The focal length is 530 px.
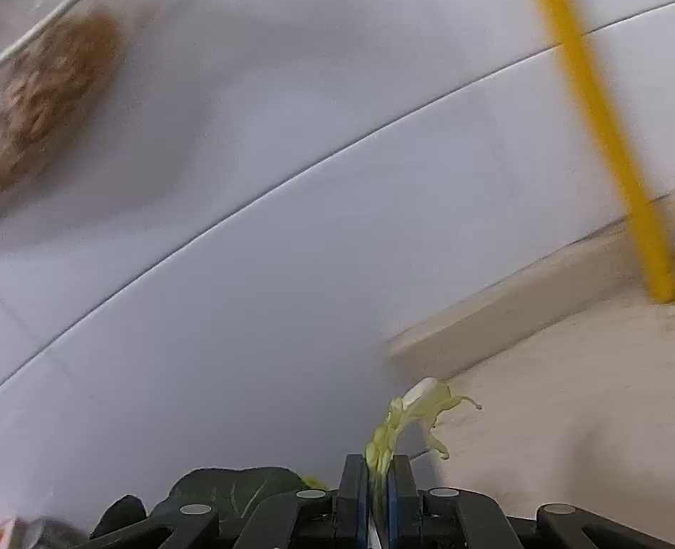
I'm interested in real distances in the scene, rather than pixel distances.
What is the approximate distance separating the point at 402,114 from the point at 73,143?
188 millimetres

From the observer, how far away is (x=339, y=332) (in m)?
0.352

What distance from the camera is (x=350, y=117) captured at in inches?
11.36

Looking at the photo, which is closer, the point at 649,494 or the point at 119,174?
the point at 649,494

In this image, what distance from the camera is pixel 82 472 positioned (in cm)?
39.4

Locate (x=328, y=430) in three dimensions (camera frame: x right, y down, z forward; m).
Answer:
(-0.007, 0.117, 0.393)

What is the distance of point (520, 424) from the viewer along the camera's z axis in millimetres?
293

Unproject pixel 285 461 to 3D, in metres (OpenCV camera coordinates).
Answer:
(-0.043, 0.148, 0.405)

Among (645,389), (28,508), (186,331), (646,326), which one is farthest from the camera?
(28,508)

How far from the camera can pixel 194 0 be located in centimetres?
24.9

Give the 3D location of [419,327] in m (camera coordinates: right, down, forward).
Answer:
(0.055, 0.035, 0.352)

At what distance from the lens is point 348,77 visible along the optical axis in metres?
0.278

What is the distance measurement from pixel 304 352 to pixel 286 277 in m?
0.058

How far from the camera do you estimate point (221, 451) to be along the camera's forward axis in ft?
1.294

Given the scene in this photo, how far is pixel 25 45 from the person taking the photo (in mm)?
216

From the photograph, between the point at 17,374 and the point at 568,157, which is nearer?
the point at 568,157

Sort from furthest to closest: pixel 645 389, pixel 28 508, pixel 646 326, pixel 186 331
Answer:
pixel 28 508
pixel 186 331
pixel 646 326
pixel 645 389

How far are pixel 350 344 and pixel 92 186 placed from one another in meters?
0.197

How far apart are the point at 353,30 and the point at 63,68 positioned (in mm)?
150

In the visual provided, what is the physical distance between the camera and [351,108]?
11.26 inches

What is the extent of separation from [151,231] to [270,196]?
7.5cm

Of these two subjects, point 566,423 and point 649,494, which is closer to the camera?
point 649,494

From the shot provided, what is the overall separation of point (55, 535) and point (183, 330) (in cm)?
27.2
